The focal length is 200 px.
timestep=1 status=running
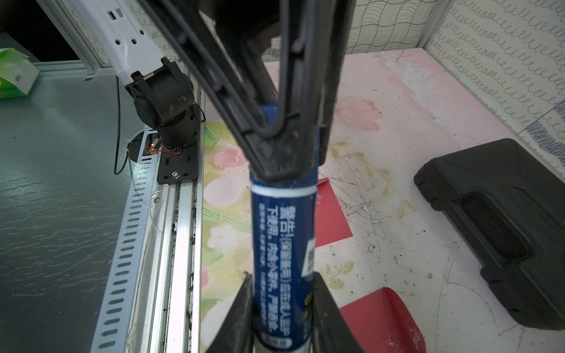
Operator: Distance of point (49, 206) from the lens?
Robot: 13.1 inches.
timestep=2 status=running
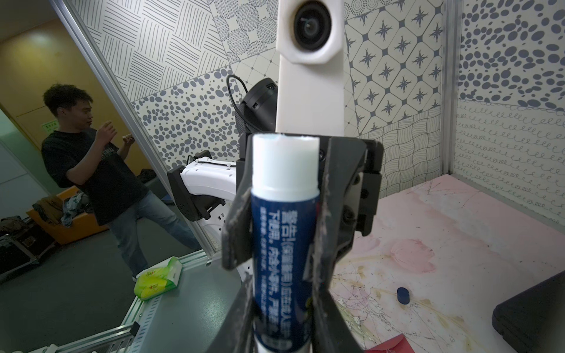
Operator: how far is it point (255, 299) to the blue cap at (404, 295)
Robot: 21.4 inches.
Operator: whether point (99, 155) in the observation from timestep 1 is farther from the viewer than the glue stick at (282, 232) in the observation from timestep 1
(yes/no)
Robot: Yes.
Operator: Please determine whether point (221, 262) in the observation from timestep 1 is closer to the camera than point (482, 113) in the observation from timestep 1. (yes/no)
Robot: Yes.
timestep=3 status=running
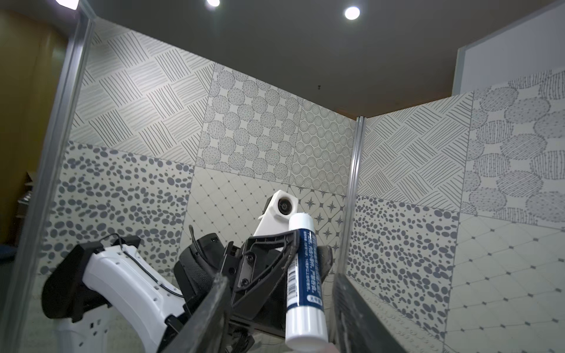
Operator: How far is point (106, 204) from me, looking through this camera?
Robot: 21.9 inches.
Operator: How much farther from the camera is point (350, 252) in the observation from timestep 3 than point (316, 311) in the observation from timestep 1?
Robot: 31.9 inches.
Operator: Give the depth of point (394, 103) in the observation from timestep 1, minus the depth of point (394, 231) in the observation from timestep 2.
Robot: -5.4 inches.
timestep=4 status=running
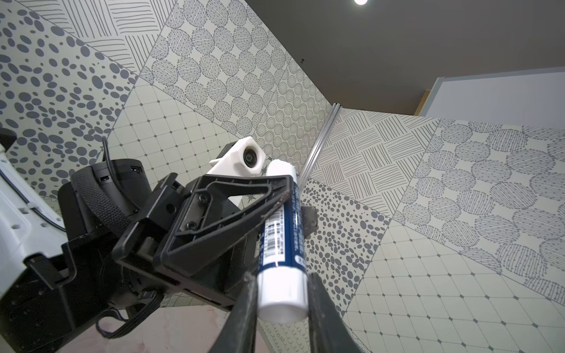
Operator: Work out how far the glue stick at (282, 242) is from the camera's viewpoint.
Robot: 3.9 inches.
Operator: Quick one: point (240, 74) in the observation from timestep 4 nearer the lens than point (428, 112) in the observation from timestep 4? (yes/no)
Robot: Yes.
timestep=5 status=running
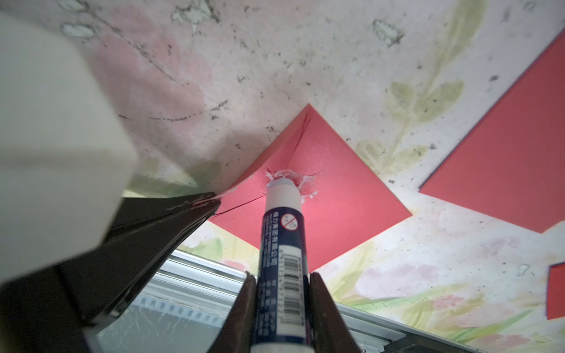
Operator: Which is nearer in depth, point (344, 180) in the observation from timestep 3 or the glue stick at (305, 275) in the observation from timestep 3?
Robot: The glue stick at (305, 275) in the observation from timestep 3.
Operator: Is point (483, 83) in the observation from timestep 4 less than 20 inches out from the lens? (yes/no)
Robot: No.
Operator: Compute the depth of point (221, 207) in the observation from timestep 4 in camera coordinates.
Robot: 5.5 inches.
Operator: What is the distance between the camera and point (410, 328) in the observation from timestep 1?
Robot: 9.7 inches.
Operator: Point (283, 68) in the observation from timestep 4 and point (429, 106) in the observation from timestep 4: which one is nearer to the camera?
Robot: Point (283, 68) in the observation from timestep 4.
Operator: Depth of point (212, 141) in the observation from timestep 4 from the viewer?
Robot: 25.1 inches.
